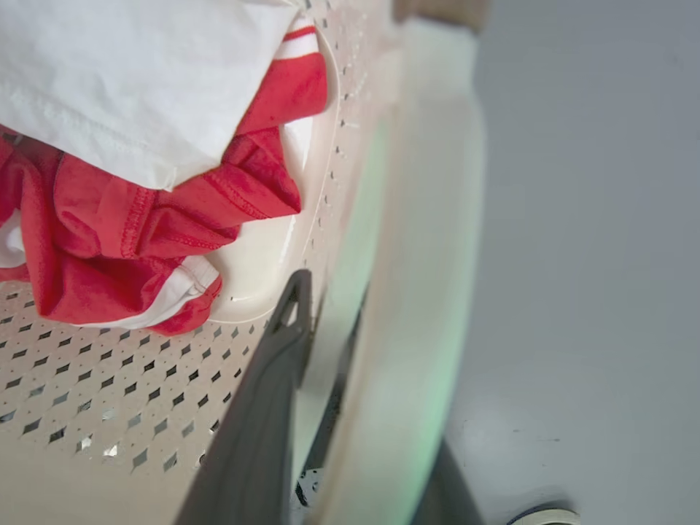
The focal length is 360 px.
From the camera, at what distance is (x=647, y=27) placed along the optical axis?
375 millimetres

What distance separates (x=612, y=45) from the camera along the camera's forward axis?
37.9 centimetres

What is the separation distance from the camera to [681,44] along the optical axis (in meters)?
0.382

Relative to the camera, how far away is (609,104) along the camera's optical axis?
394 mm

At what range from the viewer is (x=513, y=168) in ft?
1.285

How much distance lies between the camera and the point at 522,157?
0.392 metres

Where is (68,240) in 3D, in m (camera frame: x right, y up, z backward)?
(-0.143, 0.011, -0.170)

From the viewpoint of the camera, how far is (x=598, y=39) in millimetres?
377

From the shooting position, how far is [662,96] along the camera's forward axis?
0.398 m

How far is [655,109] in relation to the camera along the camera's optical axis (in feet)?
1.310
